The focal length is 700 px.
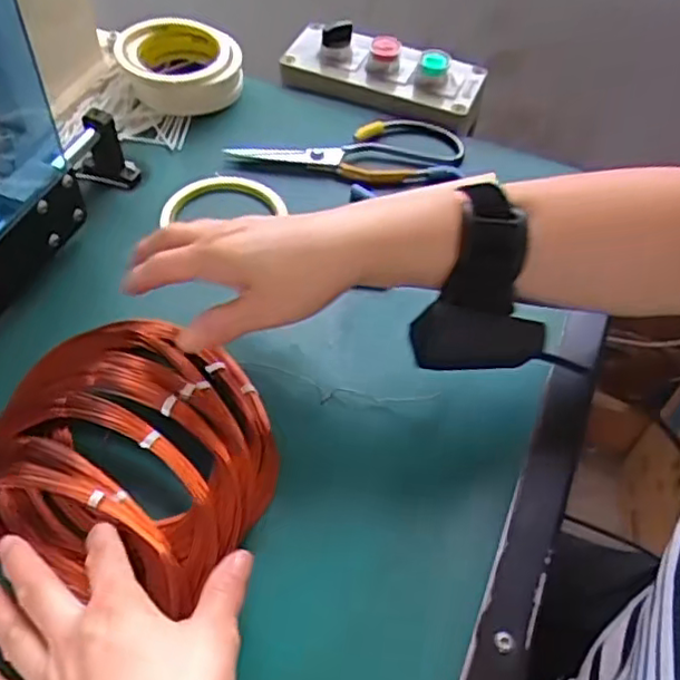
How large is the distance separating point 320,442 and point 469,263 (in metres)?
0.142

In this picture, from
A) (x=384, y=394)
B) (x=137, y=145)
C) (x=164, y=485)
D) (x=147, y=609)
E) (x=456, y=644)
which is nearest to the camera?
(x=147, y=609)

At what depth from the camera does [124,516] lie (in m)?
0.366

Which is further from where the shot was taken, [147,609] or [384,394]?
[384,394]

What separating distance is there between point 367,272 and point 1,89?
13.28 inches

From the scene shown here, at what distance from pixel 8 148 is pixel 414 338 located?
1.178ft

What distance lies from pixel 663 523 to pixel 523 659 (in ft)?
2.810

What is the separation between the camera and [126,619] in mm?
291

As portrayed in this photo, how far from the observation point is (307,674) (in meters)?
0.350

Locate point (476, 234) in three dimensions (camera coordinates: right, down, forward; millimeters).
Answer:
(70, -54, 359)

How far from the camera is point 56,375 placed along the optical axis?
0.412 meters

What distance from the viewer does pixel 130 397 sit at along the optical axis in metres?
0.403

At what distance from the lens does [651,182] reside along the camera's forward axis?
36.6 cm

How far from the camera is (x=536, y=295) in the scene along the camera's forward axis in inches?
15.28

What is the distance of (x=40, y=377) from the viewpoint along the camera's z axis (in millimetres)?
417

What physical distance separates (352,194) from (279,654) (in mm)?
338

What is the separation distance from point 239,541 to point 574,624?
26.5cm

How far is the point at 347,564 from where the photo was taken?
0.386 metres

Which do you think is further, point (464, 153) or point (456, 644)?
point (464, 153)

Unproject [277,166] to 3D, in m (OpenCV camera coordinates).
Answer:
(-0.051, -0.140, 0.566)

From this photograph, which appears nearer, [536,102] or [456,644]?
[456,644]

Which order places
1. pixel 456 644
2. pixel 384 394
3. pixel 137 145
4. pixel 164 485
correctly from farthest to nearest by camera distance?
pixel 137 145 > pixel 384 394 > pixel 164 485 > pixel 456 644

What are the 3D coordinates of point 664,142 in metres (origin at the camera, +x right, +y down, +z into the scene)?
(0.426, -0.260, 0.919)
